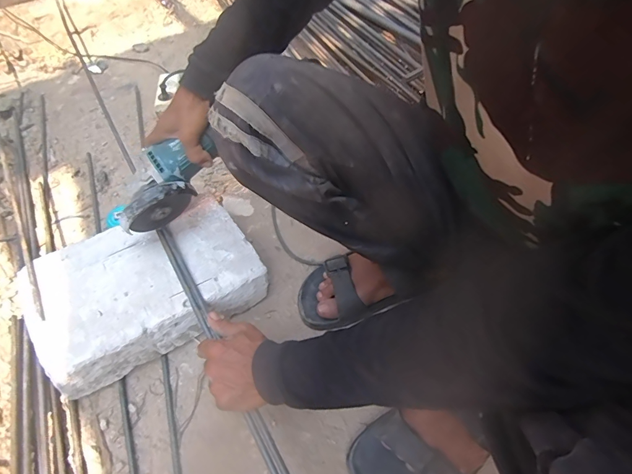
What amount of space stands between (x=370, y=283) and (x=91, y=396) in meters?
0.45

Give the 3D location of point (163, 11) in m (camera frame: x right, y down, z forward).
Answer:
(-0.518, -0.764, 1.170)

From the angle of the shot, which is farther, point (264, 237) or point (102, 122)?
point (102, 122)

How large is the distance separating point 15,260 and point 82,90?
578 millimetres

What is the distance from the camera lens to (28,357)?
0.49 metres

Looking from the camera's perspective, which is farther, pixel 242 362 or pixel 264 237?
pixel 264 237

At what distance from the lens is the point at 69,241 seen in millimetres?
651

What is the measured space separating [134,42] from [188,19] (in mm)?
204

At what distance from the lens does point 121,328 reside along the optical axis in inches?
17.80

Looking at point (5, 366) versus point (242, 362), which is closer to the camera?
point (242, 362)

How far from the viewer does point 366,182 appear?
36.6 cm

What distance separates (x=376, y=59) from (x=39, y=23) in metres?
1.07

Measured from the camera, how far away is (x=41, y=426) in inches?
17.88

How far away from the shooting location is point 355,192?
37.3cm

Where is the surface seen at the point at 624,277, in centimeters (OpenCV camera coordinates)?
(13.8, 1.8, 18.1)

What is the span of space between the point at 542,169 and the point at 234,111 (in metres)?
0.23

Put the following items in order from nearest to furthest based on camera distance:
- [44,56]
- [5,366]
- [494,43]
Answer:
[494,43], [5,366], [44,56]

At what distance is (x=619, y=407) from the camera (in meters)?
0.19

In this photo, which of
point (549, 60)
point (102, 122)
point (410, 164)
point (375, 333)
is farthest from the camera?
point (102, 122)

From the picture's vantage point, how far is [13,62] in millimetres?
989

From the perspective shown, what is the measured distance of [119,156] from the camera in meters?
0.79

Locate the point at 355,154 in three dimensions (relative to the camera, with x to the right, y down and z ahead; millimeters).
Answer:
(36, -78, 350)

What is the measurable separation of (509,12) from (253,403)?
0.41m
